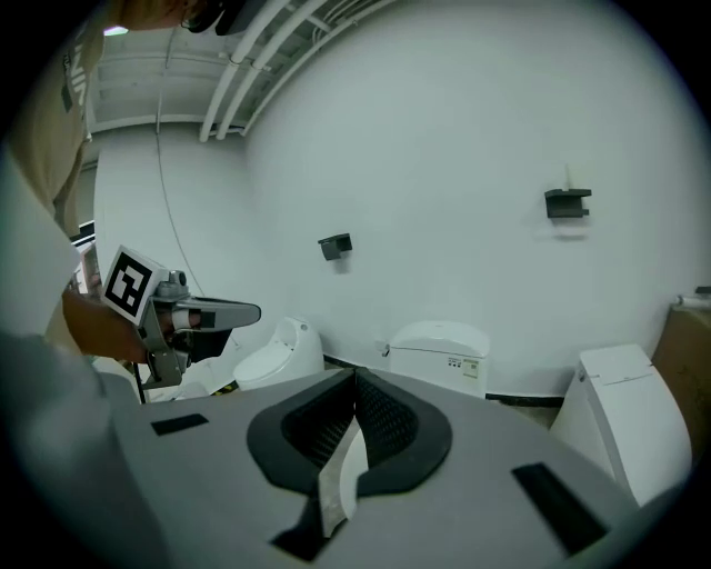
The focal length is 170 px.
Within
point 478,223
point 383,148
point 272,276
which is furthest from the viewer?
point 272,276

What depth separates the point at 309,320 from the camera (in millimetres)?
1495

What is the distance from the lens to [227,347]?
1.289 m

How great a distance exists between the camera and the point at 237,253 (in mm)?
1377

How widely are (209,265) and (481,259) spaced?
75.07 inches

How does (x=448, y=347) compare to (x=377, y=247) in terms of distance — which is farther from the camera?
(x=377, y=247)

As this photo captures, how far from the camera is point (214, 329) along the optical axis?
15.6 cm

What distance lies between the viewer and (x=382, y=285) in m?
0.939

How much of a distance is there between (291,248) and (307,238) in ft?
0.732

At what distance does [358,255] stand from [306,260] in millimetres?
486

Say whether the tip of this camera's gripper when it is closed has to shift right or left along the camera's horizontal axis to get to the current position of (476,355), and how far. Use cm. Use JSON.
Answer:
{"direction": "right", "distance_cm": 39.1}

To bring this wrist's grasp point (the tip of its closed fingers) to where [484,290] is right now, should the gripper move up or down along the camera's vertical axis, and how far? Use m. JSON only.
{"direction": "up", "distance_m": 0.041}

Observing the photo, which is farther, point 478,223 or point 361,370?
point 478,223

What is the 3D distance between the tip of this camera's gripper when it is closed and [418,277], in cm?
77.0

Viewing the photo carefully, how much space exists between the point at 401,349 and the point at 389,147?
90.3 centimetres

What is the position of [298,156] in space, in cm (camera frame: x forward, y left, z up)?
(95.3, 40.9, 91.1)

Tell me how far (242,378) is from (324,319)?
0.735 meters

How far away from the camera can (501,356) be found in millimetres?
662

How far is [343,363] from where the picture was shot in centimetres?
140.7

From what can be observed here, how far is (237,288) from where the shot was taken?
1.384 m

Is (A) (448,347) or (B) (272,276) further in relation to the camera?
(B) (272,276)

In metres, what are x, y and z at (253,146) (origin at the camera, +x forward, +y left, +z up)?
(1.193, 1.008, 1.381)

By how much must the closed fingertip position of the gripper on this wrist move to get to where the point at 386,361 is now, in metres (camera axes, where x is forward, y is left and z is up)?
(1.016, -0.209, -0.469)

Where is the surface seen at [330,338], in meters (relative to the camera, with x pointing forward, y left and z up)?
(1.397, 0.230, -0.434)

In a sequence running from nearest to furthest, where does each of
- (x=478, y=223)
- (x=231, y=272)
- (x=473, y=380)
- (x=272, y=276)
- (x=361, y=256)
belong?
(x=473, y=380)
(x=478, y=223)
(x=361, y=256)
(x=231, y=272)
(x=272, y=276)

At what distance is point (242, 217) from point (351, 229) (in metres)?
1.238

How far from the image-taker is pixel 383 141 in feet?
2.136
